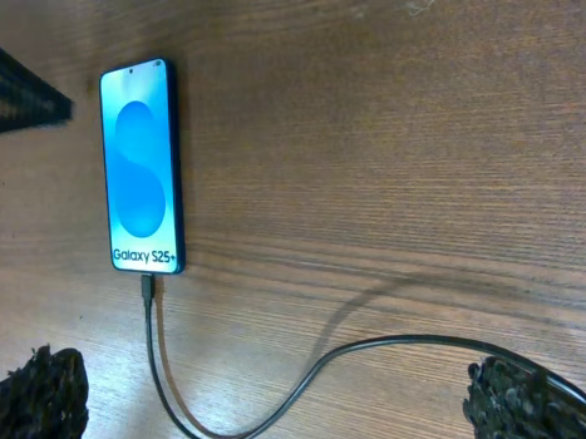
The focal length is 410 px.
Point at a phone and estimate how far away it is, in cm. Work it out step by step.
Position in the image: (136, 87)
Endpoints: (136, 64), (148, 272)
Span in the image = sqrt((148 - 136)**2 + (272 - 64)**2) = 208 px
Real span ~ 15.6 cm
Distance from the camera = focal length * real span / span in the image = 410 * 15.6 / 208 = 30.8 cm
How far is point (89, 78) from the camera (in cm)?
34.0
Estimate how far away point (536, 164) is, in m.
0.20
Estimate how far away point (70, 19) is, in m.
0.35
